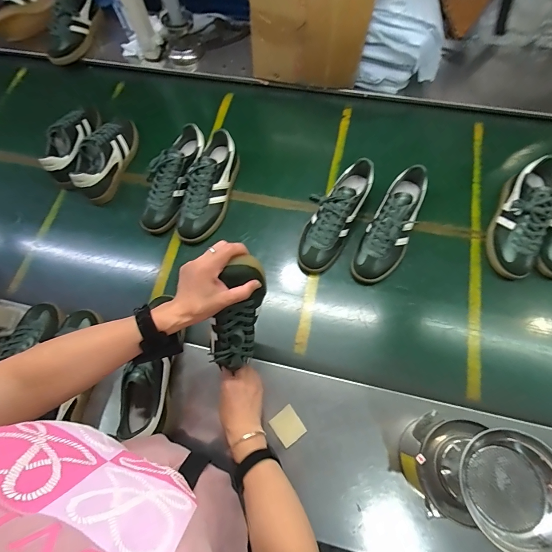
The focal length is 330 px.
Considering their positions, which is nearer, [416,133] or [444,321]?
[444,321]

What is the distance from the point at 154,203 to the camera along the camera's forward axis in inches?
30.44

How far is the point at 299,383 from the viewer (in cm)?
63.6

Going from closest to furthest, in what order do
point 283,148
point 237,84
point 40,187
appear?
point 40,187
point 237,84
point 283,148

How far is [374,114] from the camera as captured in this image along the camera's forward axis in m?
0.93

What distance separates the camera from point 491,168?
0.98 m

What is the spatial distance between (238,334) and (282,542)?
249 millimetres

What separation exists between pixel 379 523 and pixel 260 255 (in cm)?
55.2

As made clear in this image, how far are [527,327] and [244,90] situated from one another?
0.94m

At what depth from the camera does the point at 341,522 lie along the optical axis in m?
0.56

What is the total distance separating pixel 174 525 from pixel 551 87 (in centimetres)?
145.1

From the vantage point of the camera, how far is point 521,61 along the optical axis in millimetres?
993

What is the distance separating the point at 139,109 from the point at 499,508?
48.89 inches

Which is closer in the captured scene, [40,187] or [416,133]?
[40,187]

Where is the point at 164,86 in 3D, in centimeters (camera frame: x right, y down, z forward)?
(-32.9, -56.2, 96.2)

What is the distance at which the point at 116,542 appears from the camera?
0.765 ft

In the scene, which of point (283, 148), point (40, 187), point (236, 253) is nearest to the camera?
point (236, 253)

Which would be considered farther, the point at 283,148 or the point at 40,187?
the point at 283,148

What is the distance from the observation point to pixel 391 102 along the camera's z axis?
925 mm

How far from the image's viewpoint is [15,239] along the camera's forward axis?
859 mm

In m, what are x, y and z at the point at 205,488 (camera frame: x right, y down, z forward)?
(-0.102, 0.305, 0.468)

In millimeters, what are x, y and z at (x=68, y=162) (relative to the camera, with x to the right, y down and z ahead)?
(-508, -279, 795)

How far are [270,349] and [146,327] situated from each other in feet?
1.03
